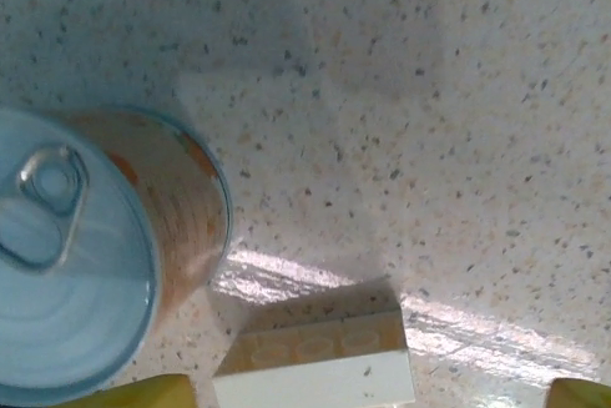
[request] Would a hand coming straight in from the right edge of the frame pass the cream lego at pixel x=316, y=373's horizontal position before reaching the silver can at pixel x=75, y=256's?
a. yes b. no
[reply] a
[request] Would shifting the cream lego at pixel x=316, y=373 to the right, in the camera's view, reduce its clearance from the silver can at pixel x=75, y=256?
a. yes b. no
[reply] b
